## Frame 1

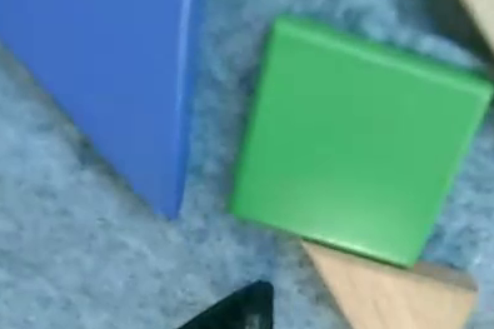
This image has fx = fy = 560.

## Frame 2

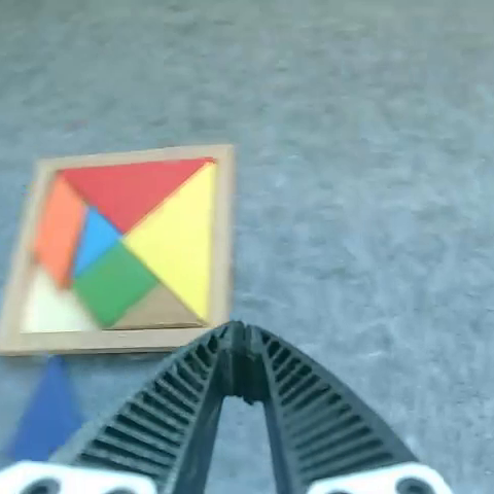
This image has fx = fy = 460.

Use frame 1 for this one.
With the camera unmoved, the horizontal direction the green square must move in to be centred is left.
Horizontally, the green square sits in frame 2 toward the left.
